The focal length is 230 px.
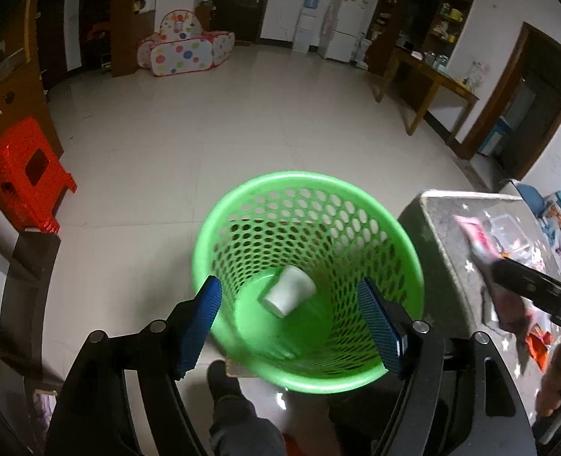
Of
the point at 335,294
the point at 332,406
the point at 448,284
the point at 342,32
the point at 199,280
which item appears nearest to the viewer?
the point at 199,280

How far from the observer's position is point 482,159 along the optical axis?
241.4cm

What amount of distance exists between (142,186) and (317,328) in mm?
1094

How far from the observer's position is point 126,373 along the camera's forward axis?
0.565 meters

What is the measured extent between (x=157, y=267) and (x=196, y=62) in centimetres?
229.4

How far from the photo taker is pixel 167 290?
79.6cm

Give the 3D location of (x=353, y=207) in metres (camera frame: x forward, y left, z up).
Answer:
(0.332, -0.108, 0.030)

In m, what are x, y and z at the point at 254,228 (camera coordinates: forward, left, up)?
(0.346, 0.039, -0.001)

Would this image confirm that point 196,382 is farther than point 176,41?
No

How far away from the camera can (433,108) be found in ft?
7.663

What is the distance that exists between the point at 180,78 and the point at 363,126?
1.919 m

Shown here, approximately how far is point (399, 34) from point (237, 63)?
3.312 meters

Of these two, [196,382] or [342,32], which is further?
[342,32]

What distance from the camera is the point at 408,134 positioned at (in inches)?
80.37

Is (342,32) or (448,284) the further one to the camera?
(342,32)

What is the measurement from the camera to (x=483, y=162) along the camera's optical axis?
235.4 cm

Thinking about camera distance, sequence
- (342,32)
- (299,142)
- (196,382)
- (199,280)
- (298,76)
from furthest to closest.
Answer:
(342,32) → (298,76) → (299,142) → (196,382) → (199,280)

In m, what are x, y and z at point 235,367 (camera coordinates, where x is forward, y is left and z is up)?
(0.366, 0.084, -0.256)

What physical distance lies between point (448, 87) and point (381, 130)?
0.897 metres

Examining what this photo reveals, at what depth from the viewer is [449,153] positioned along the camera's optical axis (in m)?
2.081

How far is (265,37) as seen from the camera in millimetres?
3190

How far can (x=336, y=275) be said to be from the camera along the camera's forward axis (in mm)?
409

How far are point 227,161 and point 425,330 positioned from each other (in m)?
1.317
